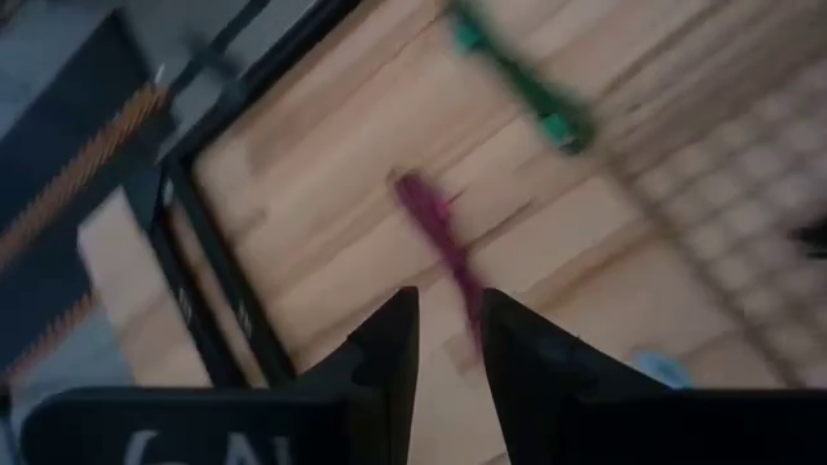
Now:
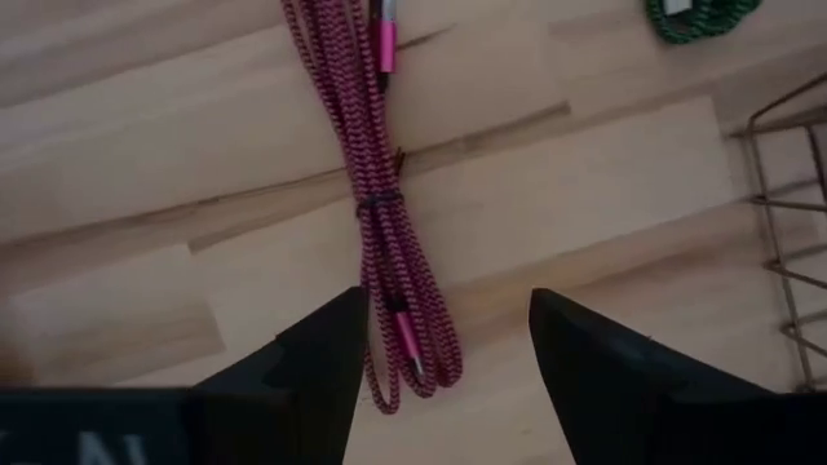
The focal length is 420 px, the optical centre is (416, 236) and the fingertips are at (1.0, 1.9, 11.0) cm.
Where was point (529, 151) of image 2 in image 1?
[523, 226]
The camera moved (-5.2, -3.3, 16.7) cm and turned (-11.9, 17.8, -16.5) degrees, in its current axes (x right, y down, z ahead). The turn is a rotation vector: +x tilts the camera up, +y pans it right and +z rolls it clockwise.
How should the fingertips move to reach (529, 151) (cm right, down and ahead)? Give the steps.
Same point in image 1: (523, 226)
Lens distortion: small
Without the rotation = (523, 226) rotated by (11.9, -17.8, 16.5) degrees = (403, 151)
Shift in x = 403 - 529 = -126 px
Pixels from centre = 403 - 416 = -13 px
Depth = (focal length · move right - pixels from centre · move ahead) / shift = (420 · (-5.2) - (-13) · 16.7) / (-126) = (-2184 - (-217.1)) / (-126) = -1966.9 / (-126) = 15.6 cm
Right of the camera = (x - centre x) · depth / focal length = (529 - 416) · 15.6 / 420 = 4.2 cm
Down from the camera = (y - centre y) · depth / focal length = (151 - 236) · 15.6 / 420 = -3.2 cm
From the fingertips = (right, down, depth) - fingertips = (4.2, -3.2, 15.6) - (1.0, 1.9, 11.0) = (3.2, -5.1, 4.6) cm
Between the fingers? no
